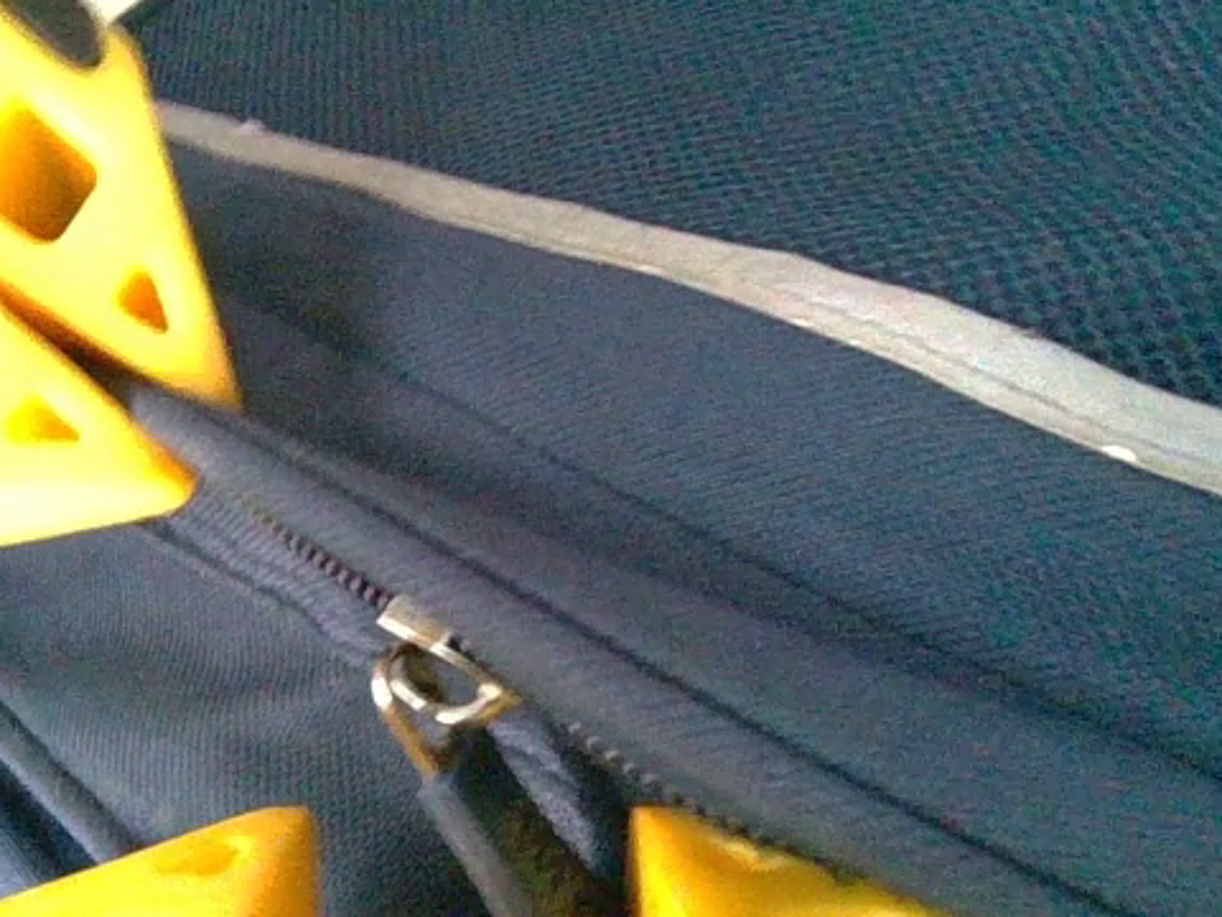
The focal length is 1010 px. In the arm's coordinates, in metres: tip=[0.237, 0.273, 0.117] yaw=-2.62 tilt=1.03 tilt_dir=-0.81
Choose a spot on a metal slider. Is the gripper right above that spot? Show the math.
Metal slider: at (431, 683)
Spot straight below the gripper: (475, 858)
Error right in the picture ~ 0.001 m
Error up in the picture ~ 0.012 m
Picture right, in the arm's axes = (cos(yaw), sin(yaw)) = (cos(-2.62), sin(-2.62)) = (-0.867, -0.498)
Picture up, in the arm's axes = (-sin(yaw), cos(yaw)) = (0.498, -0.867)
Move = error right * picture right + error up * picture up = 0.001 * (-0.867, -0.498) + 0.012 * (0.498, -0.867) = (0.005, -0.011) m
New position = tip + move = (0.237, 0.273) + (0.005, -0.011) = (0.242, 0.262) m
Distance to move = sqrt(0.005**2 + (-0.011)**2) = 0.012 m
Lined up (within 0.02 m)? 0.012 < 0.02, so yes
